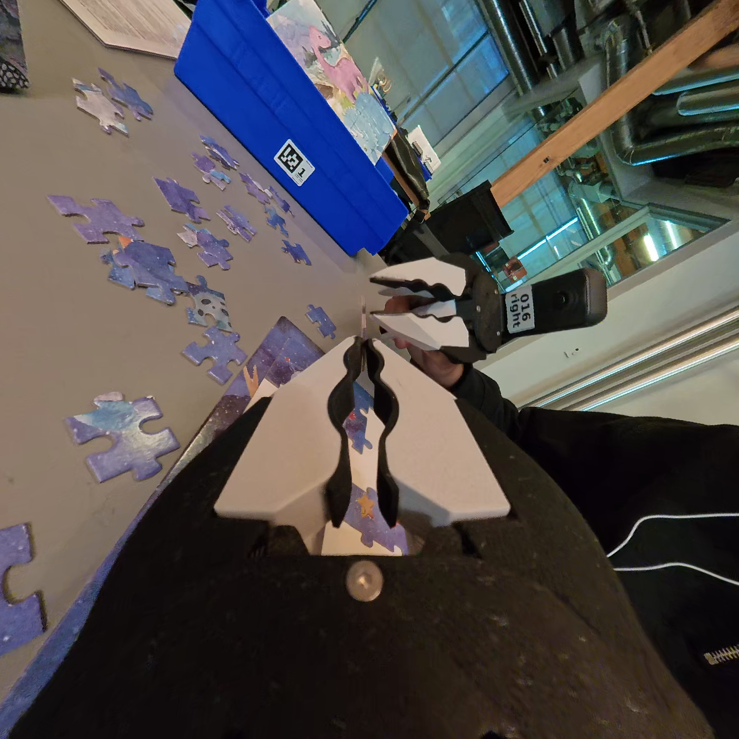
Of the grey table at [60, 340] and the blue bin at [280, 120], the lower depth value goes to the grey table.
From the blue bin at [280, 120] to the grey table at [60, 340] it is 34.3 cm.
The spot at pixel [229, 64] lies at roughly 31.1 cm from the camera.
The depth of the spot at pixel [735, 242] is 227.0 cm.
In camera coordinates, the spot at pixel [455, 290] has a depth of 25.2 cm.
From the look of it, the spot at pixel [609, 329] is 273.2 cm from the camera.
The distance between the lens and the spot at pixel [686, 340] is 244.2 cm.
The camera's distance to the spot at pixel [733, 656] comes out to 22.0 cm.
